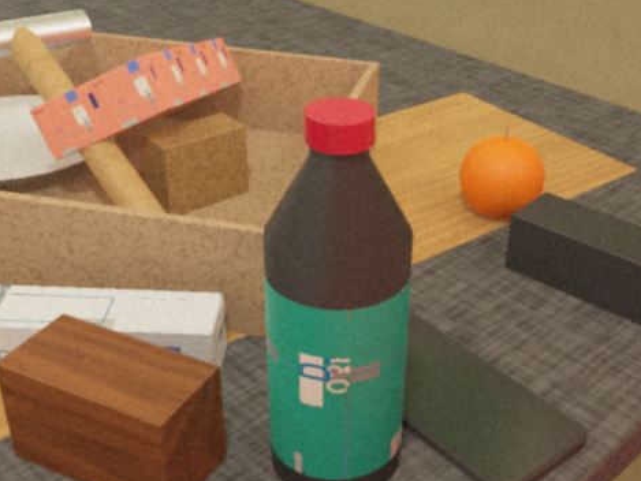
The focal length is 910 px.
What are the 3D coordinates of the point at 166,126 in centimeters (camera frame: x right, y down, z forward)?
(-13.8, -10.3, 83.8)

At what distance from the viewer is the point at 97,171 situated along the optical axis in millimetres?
659

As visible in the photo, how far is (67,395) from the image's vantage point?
0.436m

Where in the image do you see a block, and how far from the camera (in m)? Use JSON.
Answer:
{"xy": [115, 413], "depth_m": 0.425}

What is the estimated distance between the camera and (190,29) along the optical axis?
42.83 inches

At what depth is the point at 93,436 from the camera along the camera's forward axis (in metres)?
0.442

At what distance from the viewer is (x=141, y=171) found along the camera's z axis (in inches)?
29.92

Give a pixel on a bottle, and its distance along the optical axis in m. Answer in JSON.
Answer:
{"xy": [336, 312], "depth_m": 0.395}

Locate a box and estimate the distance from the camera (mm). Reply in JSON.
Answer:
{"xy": [134, 96], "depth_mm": 647}

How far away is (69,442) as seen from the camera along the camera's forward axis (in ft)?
1.490

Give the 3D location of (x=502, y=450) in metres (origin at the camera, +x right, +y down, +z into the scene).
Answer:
(0.095, 0.110, 0.471)

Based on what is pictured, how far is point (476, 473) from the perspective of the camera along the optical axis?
459 mm

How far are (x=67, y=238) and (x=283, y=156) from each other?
0.258 metres

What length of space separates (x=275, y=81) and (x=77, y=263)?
0.970ft

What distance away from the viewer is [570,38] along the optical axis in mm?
1049
